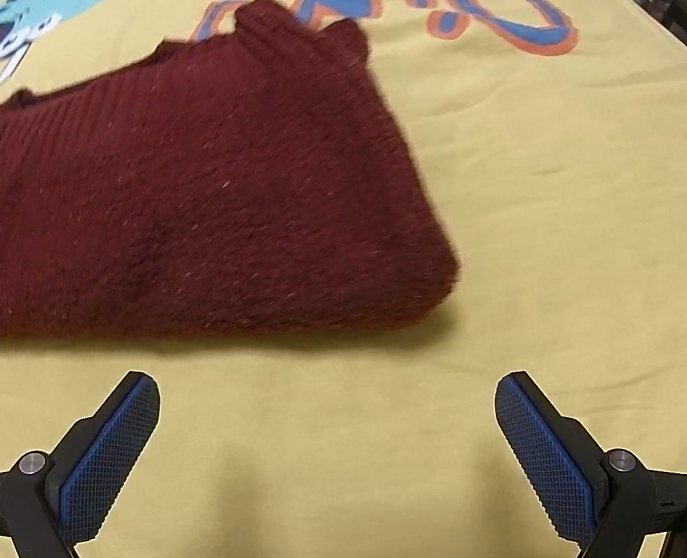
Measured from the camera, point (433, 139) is 22.2 centimeters away.
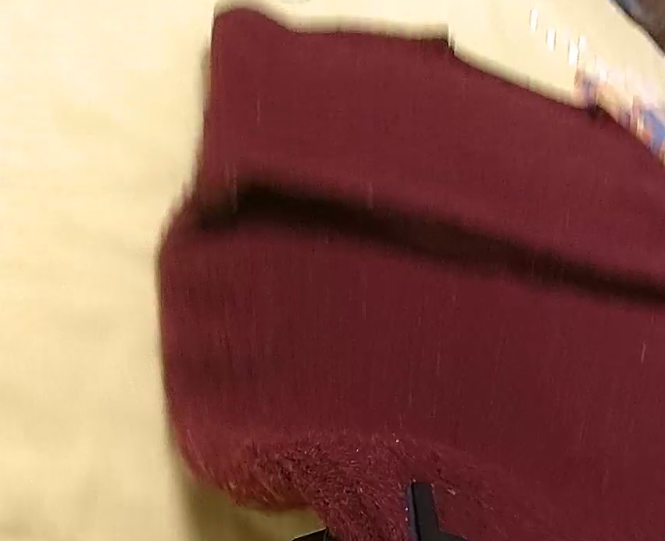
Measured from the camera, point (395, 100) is 31.0 centimeters away.
